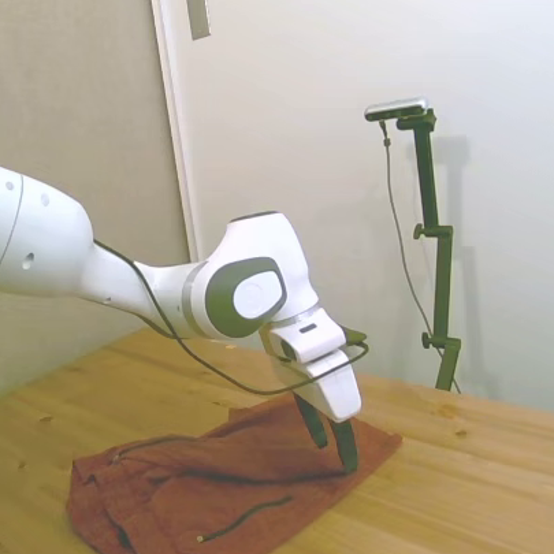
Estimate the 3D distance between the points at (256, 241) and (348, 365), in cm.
17.7
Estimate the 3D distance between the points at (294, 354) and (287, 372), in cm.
12.3
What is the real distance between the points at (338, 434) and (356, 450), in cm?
3.9
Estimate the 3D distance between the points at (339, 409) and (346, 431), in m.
0.069
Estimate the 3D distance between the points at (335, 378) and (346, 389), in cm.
1.8
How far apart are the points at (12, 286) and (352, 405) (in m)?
0.387
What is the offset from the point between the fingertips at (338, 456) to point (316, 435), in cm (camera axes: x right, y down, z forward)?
-2.4, -1.7, 3.4
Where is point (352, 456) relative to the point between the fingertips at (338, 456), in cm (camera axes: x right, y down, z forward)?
0.6, -1.8, -5.3
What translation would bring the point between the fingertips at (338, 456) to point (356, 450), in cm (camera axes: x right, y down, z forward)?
1.1, -2.5, -5.3
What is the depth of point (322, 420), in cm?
76.5
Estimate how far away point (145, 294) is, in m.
0.657
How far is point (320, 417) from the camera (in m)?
0.764
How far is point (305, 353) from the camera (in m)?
0.612
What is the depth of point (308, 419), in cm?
75.9
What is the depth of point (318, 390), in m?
0.643
